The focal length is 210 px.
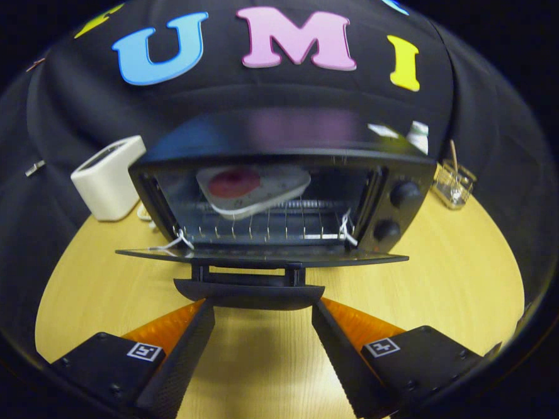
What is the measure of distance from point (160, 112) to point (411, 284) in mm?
808

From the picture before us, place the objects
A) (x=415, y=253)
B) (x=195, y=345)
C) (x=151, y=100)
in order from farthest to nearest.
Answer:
(x=151, y=100) > (x=415, y=253) > (x=195, y=345)

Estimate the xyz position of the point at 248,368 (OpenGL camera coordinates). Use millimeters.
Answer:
(-29, -198, -156)

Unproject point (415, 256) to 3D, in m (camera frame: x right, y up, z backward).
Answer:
(0.230, -0.086, -0.281)

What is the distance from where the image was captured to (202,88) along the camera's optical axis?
0.502m

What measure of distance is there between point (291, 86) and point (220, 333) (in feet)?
2.351

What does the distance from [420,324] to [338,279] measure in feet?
0.495

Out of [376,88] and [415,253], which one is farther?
[376,88]

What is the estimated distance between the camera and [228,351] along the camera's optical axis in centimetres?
17.4

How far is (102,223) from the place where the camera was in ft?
1.151

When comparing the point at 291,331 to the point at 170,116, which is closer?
the point at 291,331

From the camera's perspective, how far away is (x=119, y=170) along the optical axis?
355mm

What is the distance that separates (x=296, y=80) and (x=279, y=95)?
0.084 m

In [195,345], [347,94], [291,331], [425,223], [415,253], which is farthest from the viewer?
[347,94]

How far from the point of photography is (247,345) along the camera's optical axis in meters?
0.183

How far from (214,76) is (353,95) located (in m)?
0.461

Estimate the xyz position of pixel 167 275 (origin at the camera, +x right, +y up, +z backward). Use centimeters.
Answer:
(-16.4, -11.0, -25.7)

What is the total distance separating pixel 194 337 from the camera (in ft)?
0.280

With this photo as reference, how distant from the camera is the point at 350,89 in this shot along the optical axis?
563 mm

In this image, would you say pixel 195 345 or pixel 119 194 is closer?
pixel 195 345

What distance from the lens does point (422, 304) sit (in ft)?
0.688

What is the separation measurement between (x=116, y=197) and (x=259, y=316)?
0.408m

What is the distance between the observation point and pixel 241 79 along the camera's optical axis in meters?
0.507
